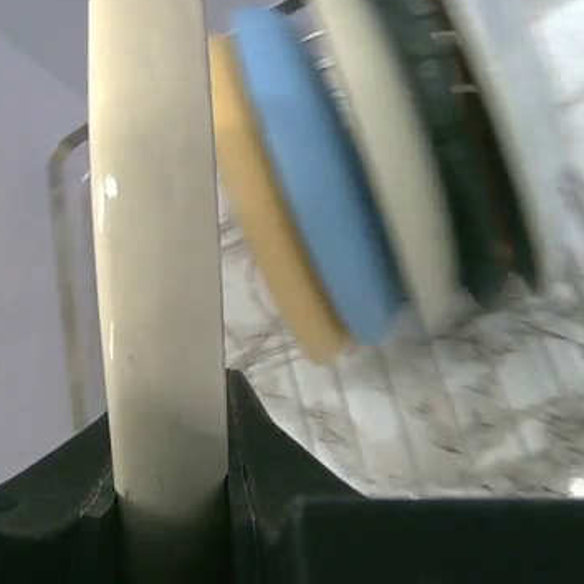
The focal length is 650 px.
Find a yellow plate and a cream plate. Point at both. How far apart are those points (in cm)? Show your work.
Yellow plate: pixel (247, 177), depth: about 27.8 cm
Cream plate: pixel (384, 119), depth: about 25.6 cm
Gap in the image plane: about 5.7 cm
Depth gap = 27.8 - 25.6 = 2.2 cm
Total distance = sqrt(gap in the image plane^2 + depth gap^2) = sqrt(5.7^2 + 2.2^2) = 6.1 cm
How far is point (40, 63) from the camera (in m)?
0.523
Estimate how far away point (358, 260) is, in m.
0.280
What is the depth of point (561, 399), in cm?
36.9
